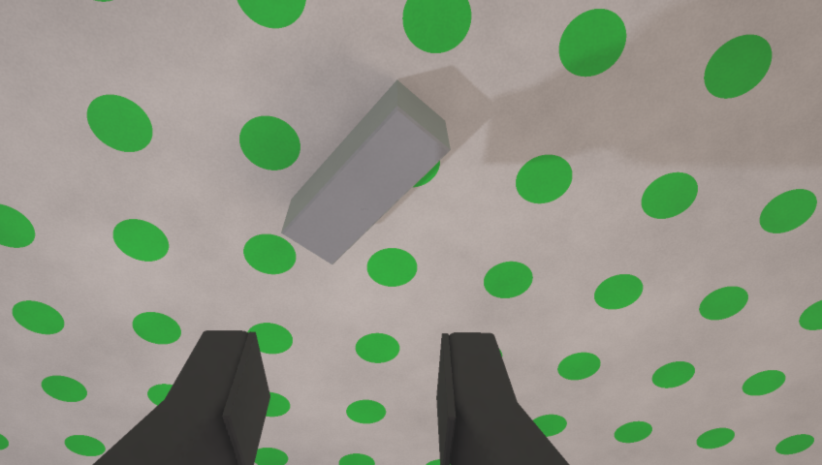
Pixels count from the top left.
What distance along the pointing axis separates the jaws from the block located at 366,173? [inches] 2.5in
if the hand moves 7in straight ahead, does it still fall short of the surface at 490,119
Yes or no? No
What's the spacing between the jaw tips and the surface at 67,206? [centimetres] 13.7cm
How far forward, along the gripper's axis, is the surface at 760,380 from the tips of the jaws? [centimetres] 8.6cm
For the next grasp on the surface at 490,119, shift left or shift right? Right
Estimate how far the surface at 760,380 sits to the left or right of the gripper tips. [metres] Right: 0.182m
